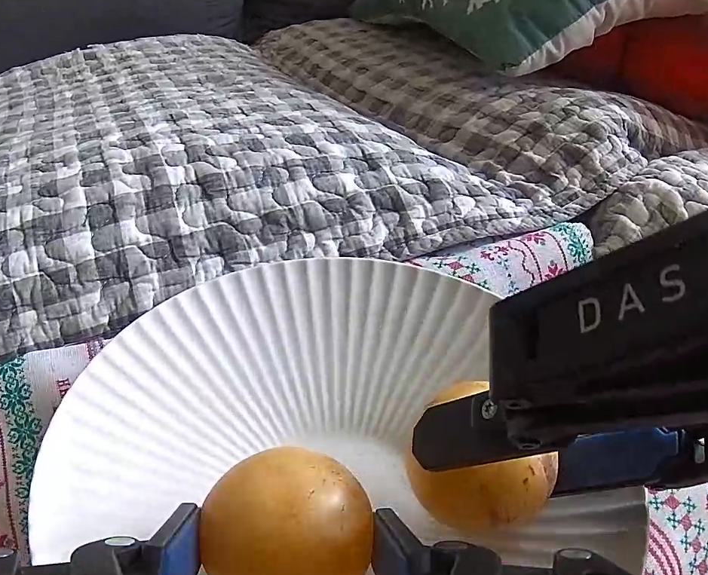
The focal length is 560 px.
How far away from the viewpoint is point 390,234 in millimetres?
301

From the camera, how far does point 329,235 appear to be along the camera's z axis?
294 millimetres

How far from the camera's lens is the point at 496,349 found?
0.10m

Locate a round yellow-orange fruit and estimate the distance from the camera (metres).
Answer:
(286,530), 0.126 metres

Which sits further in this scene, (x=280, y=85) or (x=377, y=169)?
(x=280, y=85)

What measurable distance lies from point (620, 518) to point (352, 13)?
694mm

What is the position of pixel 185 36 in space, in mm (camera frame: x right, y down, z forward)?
(-192, -314, 616)

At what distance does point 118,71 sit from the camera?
0.52 m

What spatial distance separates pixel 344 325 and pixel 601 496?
0.13m

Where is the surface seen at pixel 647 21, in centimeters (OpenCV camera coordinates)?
(28.4, -26.6, 44.3)

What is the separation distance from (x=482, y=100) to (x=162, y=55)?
0.35 metres

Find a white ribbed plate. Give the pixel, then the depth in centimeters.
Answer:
(302, 340), 23.8 centimeters

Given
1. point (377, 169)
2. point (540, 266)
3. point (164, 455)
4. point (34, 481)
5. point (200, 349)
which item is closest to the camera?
point (34, 481)

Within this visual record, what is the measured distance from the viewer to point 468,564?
0.09 metres

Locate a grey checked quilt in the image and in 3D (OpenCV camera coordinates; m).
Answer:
[75,175], at (-0.154, -0.069, 0.288)

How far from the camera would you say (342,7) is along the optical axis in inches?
28.11

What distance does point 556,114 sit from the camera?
0.38m

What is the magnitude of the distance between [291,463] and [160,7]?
2.178 feet

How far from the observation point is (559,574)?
0.08m

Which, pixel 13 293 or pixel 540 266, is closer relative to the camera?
pixel 13 293
